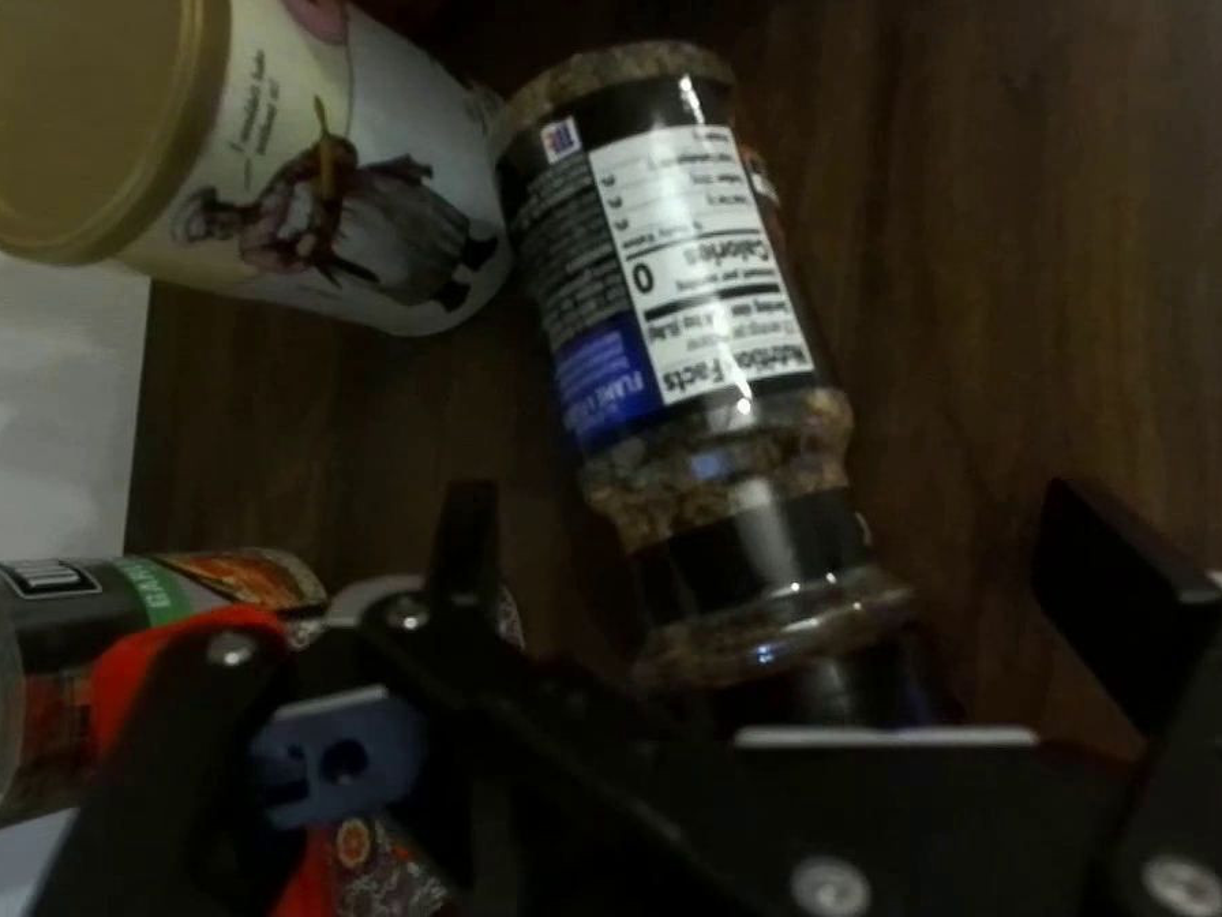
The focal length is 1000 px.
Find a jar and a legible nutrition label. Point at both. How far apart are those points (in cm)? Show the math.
Jar: at (707, 414), depth ~ 16.5 cm
Legible nutrition label: at (712, 304), depth ~ 16.7 cm
Difference in the image plane ~ 1.8 cm
Depth difference = 16.7 - 16.5 = 0.2 cm
Distance = sqrt(difference in the image plane**2 + depth difference**2) = sqrt(1.8**2 + 0.2**2) = 1.8 cm
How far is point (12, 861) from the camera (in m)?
0.38
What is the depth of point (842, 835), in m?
0.07
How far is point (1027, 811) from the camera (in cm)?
8.7
